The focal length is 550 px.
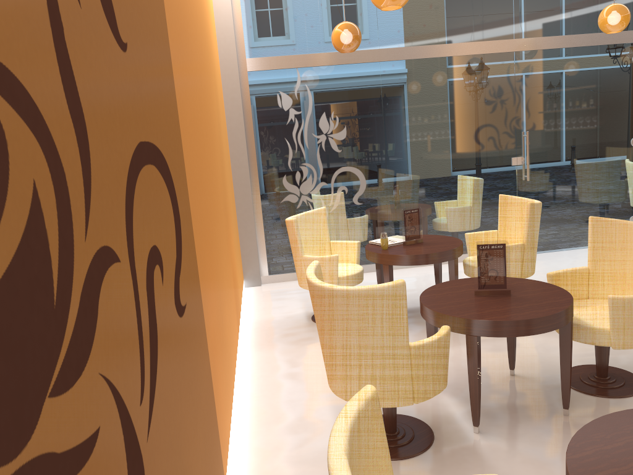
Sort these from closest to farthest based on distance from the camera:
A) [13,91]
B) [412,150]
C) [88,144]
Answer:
1. [13,91]
2. [88,144]
3. [412,150]

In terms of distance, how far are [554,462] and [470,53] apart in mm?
5019

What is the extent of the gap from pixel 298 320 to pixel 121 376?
4177 mm

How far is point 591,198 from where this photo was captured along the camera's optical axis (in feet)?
22.8

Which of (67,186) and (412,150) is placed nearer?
(67,186)

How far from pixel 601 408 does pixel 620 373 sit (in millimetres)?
520

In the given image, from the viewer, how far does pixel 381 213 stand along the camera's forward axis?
6.70m

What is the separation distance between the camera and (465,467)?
9.12 ft

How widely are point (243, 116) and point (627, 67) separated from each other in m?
4.72

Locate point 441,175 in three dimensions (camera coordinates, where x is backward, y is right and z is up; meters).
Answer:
(-6.70, 1.53, 0.75)

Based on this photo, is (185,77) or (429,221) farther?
(429,221)

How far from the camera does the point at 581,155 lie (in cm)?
685

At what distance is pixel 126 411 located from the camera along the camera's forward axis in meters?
1.10

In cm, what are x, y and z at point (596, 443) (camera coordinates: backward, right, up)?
(-173, 89, -65)

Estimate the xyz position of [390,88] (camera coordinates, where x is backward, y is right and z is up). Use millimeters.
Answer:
(-6454, 877, 1758)

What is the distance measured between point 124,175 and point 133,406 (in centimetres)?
52

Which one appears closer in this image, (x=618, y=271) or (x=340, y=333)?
(x=340, y=333)

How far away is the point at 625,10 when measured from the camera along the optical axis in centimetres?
551

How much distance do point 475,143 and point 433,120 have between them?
0.61 metres

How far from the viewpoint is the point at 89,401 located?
90cm

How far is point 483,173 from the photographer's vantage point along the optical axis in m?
6.75

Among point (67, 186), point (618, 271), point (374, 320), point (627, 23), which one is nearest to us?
point (67, 186)

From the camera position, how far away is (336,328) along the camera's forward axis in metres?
2.73
